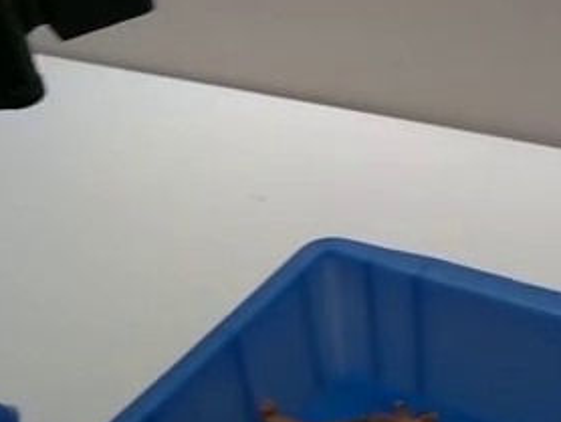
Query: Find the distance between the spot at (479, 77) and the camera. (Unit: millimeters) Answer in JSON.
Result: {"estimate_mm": 553}
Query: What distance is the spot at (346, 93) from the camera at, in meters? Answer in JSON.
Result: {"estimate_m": 0.626}
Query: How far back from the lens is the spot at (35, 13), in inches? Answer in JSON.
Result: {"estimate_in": 5.3}
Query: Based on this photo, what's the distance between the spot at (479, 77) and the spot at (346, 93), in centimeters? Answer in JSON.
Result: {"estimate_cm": 11.4}
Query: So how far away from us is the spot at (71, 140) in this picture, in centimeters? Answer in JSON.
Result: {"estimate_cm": 62.1}
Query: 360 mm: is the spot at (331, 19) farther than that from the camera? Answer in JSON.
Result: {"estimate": true}
